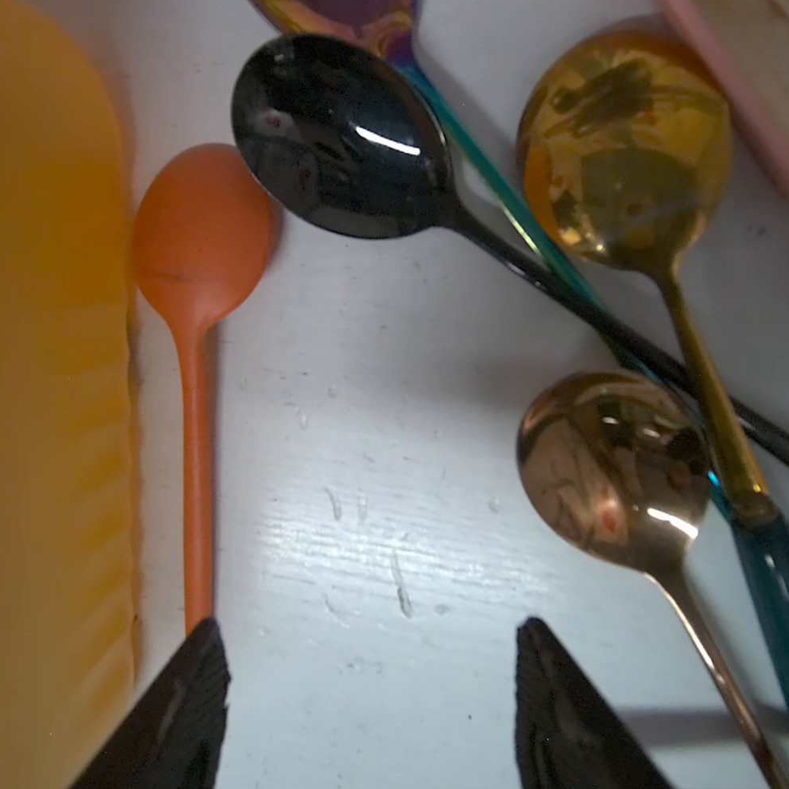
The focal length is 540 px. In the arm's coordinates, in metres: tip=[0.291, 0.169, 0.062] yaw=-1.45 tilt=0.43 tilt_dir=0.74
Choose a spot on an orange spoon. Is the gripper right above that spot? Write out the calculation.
Orange spoon: at (197, 237)
Where the gripper would land: (412, 518)
Gap right in the picture ≈ -0.054 m
Gap up in the picture ≈ 0.070 m
Picture right, in the arm's axes = (cos(yaw), sin(yaw)) = (cos(-1.45), sin(-1.45)) = (0.121, -0.993)
Picture up, in the arm's axes = (-sin(yaw), cos(yaw)) = (0.993, 0.121)
Move = gap right * picture right + gap up * picture up = -0.054 * (0.121, -0.993) + 0.070 * (0.993, 0.121) = (0.063, 0.062) m
Target = tip + move = (0.291, 0.169) + (0.063, 0.062) = (0.354, 0.231) m
Distance to move = sqrt(0.063^2 + 0.062^2) = 0.088 m
Lined up (within 0.02 m)? 0.088 >= 0.02, so no
